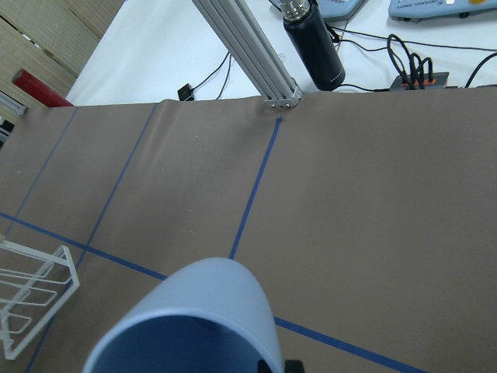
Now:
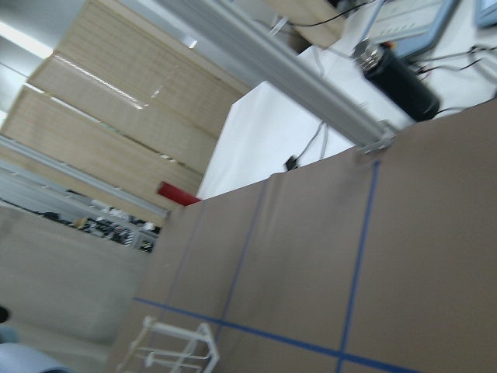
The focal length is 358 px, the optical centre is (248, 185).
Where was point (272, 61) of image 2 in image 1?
out of view
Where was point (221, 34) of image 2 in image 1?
out of view
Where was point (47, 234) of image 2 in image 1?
out of view
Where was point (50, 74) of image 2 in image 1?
out of view
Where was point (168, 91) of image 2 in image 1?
out of view
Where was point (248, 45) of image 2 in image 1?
out of view
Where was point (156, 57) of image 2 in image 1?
out of view
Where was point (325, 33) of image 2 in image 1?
out of view
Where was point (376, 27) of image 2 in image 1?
out of view
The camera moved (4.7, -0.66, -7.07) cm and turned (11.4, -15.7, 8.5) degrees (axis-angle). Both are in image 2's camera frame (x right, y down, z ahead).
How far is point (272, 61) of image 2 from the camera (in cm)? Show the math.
In image 1: out of view, so can't triangulate
Estimated depth ≈ 49.5 cm
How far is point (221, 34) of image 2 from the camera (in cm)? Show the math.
In image 1: out of view, so can't triangulate
Estimated depth ≈ 46.4 cm
